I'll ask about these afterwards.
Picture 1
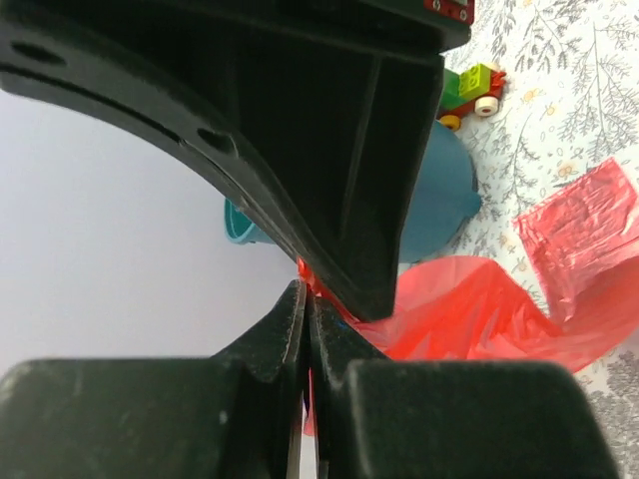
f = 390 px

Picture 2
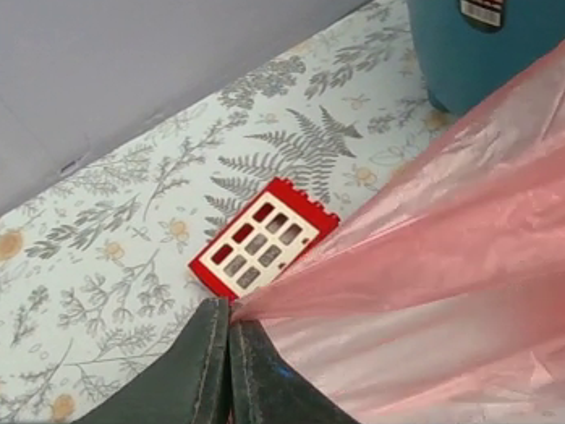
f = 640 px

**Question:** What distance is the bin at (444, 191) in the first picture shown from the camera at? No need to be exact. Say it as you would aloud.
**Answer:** four hundred sixty-two millimetres

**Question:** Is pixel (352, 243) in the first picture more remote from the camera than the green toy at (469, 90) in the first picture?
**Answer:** no

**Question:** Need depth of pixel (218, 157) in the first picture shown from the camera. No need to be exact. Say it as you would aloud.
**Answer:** ninety-four millimetres

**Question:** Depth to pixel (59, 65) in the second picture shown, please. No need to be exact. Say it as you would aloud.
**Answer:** four hundred ninety-three millimetres

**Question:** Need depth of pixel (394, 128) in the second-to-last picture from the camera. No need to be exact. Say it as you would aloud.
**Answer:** one hundred eleven millimetres

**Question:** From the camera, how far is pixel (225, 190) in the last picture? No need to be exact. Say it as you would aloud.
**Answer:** five hundred twenty-seven millimetres

